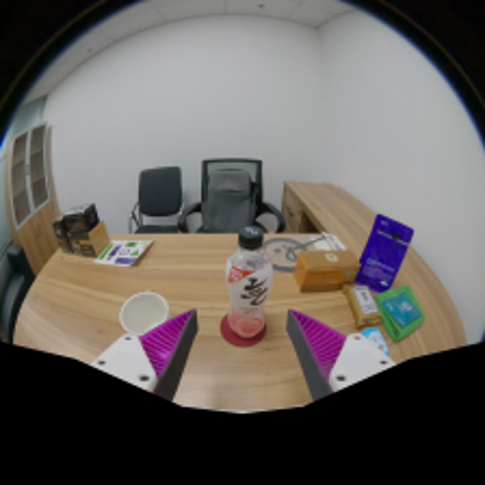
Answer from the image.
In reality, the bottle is 0.060 m wide.
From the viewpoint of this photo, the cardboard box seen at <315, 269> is 0.386 m away.
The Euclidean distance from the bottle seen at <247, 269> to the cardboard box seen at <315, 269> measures 0.218 m.
